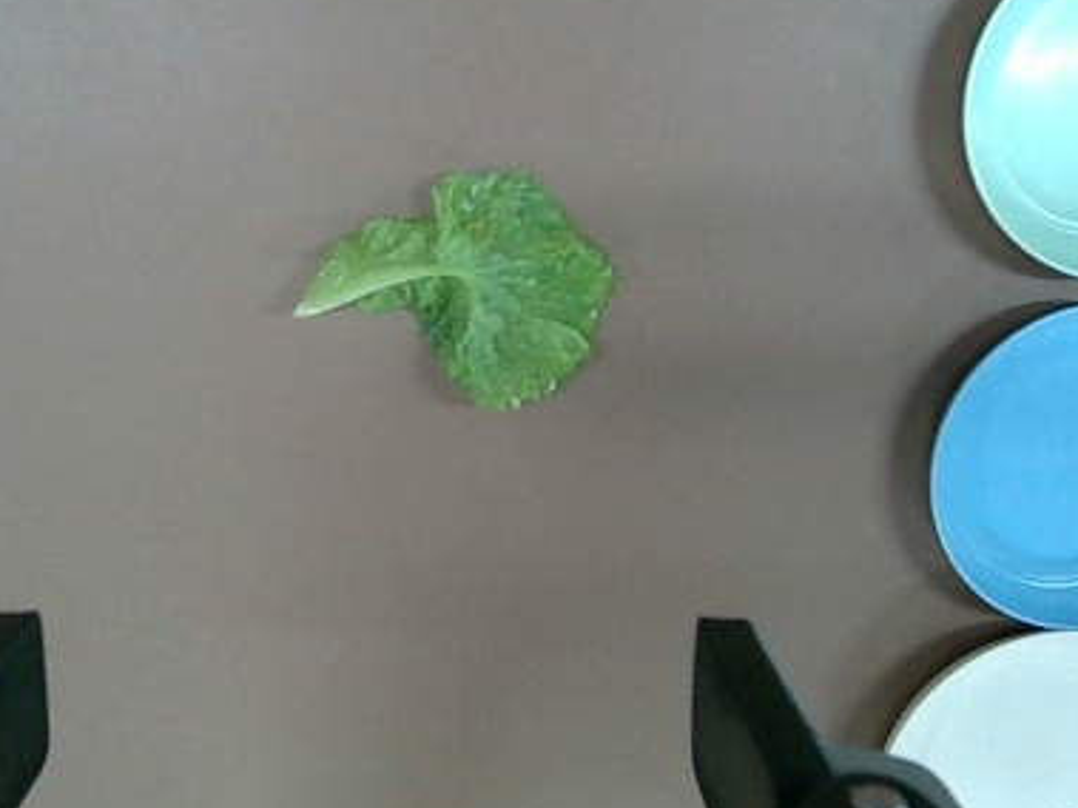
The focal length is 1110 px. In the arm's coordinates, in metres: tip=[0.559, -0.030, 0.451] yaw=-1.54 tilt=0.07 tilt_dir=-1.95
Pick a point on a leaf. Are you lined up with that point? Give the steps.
Leaf: pixel (502, 283)
Going straight down, the gripper lands at: (372, 288)
Gap right in the image ≈ 0.070 m
Gap up in the image ≈ 0.002 m
Image right, in the arm's axes = (cos(yaw), sin(yaw)) = (cos(-1.54), sin(-1.54)) = (0.031, -1.000)
Image up, in the arm's axes = (-sin(yaw), cos(yaw)) = (1.000, 0.031)
Move = gap right × image right + gap up × image up = 0.070 × (0.031, -1.000) + 0.002 × (1.000, 0.031) = (0.004, -0.070) m
New position = tip + move = (0.559, -0.030) + (0.004, -0.070) = (0.563, -0.100) m
Length of the move = √(0.004² + (-0.070)²) = 0.070 m
Lined up (within 0.02 m)? 0.070 ≥ 0.02, so no
